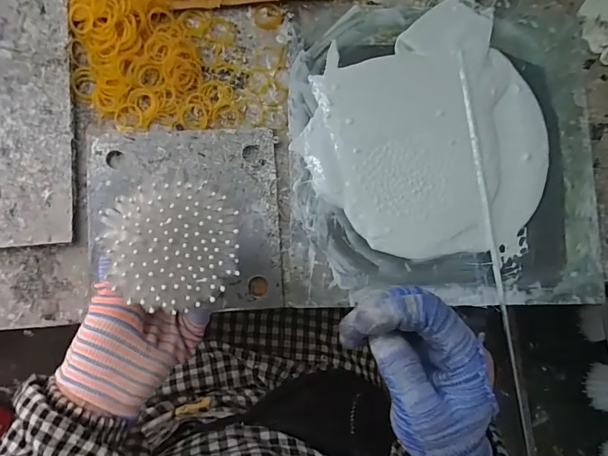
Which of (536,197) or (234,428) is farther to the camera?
(536,197)

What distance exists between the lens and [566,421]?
1129mm

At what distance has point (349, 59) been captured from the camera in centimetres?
45.8

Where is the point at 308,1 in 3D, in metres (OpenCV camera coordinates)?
(0.005, -0.253, 0.460)

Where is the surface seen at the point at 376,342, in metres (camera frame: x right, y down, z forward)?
(0.047, 0.074, 0.265)

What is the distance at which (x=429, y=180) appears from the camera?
1.476ft

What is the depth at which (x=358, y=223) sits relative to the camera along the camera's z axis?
17.36 inches

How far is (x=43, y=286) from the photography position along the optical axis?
411 mm

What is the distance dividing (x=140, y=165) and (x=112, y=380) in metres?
0.23

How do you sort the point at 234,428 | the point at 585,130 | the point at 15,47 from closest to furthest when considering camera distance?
the point at 234,428
the point at 15,47
the point at 585,130

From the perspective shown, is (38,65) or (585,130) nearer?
(38,65)

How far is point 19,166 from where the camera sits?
0.41 metres

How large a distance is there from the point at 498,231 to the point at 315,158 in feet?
0.71

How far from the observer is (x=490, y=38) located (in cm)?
46.4

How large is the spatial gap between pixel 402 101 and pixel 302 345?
0.31 meters

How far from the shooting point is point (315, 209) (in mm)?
438

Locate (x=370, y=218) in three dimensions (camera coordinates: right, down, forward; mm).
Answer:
(71, -10, 441)

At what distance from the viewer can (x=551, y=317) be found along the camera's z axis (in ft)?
3.54

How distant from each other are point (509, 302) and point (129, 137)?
440mm

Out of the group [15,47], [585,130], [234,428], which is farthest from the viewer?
[585,130]

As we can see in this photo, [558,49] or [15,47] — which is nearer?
[15,47]

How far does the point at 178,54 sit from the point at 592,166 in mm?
475

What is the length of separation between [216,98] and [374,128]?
174 millimetres
